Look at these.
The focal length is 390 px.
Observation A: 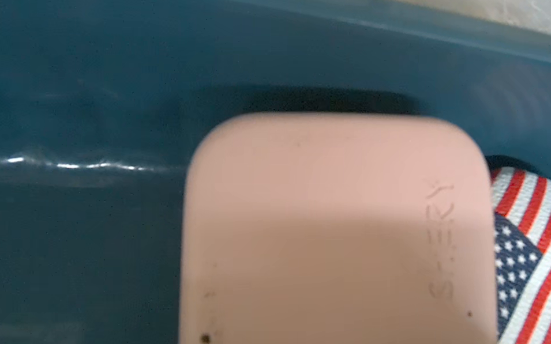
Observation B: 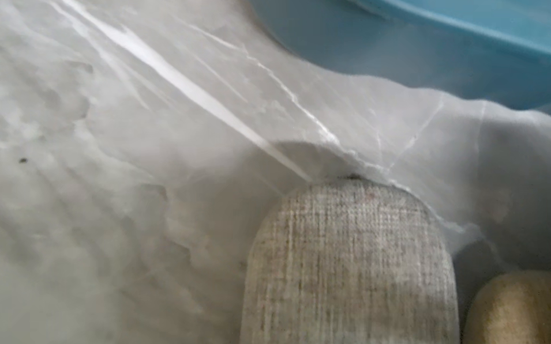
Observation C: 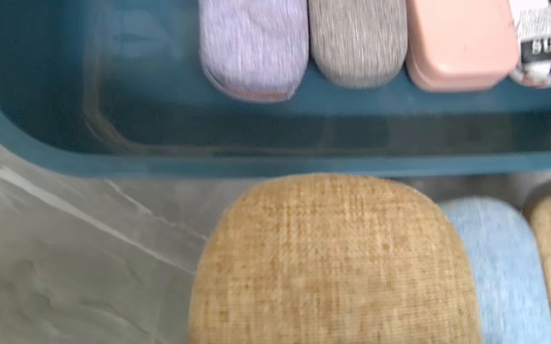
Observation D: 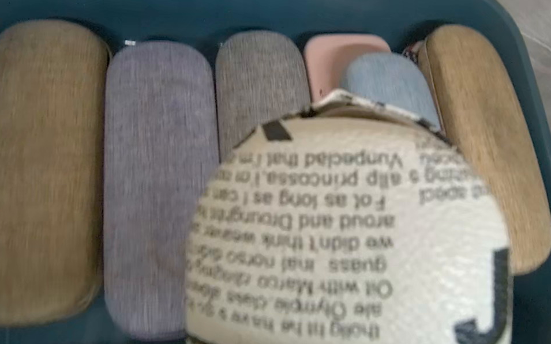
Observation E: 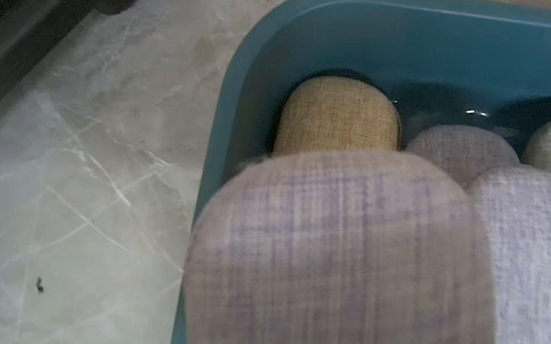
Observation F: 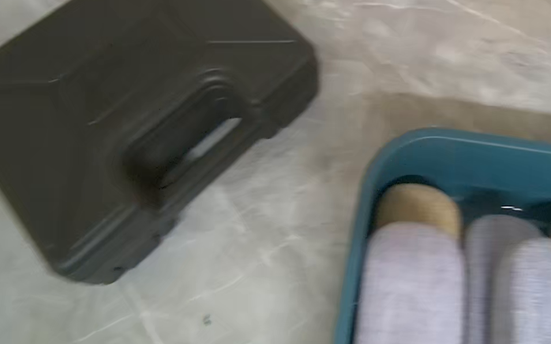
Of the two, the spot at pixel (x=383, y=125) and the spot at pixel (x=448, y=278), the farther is the spot at pixel (x=383, y=125).
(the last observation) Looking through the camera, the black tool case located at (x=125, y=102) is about 11.7 inches away.
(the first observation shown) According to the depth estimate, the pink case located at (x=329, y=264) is 3.1 inches from the camera.
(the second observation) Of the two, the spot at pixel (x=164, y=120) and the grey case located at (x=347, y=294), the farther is the spot at pixel (x=164, y=120).
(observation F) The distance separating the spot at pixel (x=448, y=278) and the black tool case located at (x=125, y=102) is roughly 9.6 inches.
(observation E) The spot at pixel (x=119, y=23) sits 9.3 inches from the camera.
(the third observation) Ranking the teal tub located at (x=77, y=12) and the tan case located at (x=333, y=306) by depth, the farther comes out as the teal tub.
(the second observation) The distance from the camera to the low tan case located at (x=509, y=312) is 4.4 inches.
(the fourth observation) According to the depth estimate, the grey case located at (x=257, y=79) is 9.7 inches from the camera.
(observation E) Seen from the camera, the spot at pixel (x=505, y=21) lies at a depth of 5.4 inches.
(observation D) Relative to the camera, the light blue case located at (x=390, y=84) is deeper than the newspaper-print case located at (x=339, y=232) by 6.7 inches.
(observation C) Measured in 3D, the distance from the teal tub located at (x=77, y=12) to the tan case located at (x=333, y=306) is 9.0 inches.
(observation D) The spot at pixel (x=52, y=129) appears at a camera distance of 9.0 inches.
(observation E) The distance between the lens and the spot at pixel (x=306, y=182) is 2.7 inches.
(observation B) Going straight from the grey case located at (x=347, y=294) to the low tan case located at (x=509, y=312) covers 2.3 inches.
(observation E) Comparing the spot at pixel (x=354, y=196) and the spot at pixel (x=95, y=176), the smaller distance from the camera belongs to the spot at pixel (x=354, y=196).
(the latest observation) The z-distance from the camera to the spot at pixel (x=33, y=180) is 11.4 inches.
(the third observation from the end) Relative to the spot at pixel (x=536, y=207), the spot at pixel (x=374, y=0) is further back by 1.9 inches.
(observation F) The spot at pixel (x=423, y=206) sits 10.6 inches from the camera.
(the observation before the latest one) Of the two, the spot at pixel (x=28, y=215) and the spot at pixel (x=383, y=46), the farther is the spot at pixel (x=28, y=215).
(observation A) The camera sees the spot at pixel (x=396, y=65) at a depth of 3.4 inches.
